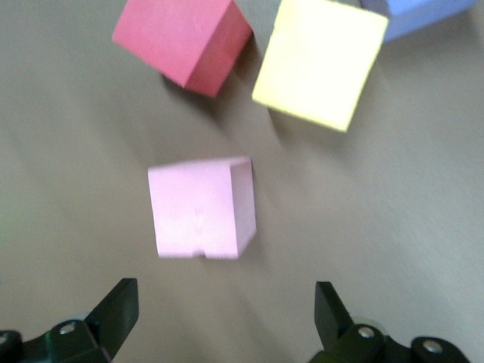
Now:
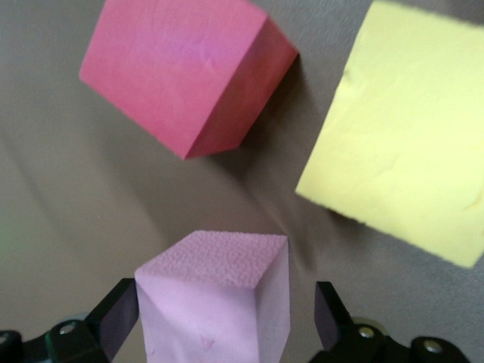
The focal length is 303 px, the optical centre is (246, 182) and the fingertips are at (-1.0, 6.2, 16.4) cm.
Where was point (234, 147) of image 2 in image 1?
[213, 94]
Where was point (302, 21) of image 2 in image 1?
[254, 11]
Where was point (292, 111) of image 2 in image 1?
[249, 68]
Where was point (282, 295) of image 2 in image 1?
[248, 191]
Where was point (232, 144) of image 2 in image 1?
[212, 91]
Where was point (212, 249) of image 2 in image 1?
[200, 162]
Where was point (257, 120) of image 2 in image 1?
[227, 77]
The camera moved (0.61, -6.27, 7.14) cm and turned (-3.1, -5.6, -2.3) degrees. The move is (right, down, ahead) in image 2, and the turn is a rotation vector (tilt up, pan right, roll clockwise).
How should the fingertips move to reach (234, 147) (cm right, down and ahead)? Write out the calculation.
Match in image 1: (213, 94)
Lens distortion: small
Corrected for the turn = (213, 94) rotated by (3.1, 5.6, 2.3) degrees = (246, 76)
Parallax in y = 76 - 147 = -71 px
Pixels from centre = 76 - 182 = -106 px
Depth = (focal length * move down - pixels from centre * move ahead) / parallax = (303 * (-6.27) - (-106) * 7.14) / (-71) = (-1899.81 - (-756.84)) / (-71) = -1142.97 / (-71) = 16.1 cm
Right of the camera = (x - centre x) * depth / focal length = (234 - 246) * 16.1 / 303 = -0.6 cm
Down from the camera = (y - centre y) * depth / focal length = (147 - 182) * 16.1 / 303 = -1.9 cm
From the fingertips = (right, down, depth) - fingertips = (-0.6, -1.9, 16.1) - (-1.0, 6.2, 16.4) = (0.4, -8.1, -0.3) cm
Is that point where the fingertips would close? no
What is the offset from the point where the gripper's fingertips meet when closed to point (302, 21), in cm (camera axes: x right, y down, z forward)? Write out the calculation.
Match in image 1: (254, 11)
Lens distortion: small
Corrected for the turn = (254, 11) rotated by (3.1, 5.6, 2.3) degrees = (292, -12)
Parallax in y = -12 - 21 = -33 px
Pixels from centre = -12 - 182 = -194 px
Depth = (focal length * move down - pixels from centre * move ahead) / parallax = (303 * (-6.27) - (-194) * 7.14) / (-33) = (-1899.81 - (-1385.16)) / (-33) = -514.65 / (-33) = 15.6 cm
Right of the camera ~ 2.9 cm
Down from the camera ~ -8.5 cm
From the fingertips = (right, down, depth) - fingertips = (2.9, -8.5, 15.6) - (-1.0, 6.2, 16.4) = (3.9, -14.7, -0.8) cm
Is that point where the fingertips would close? no
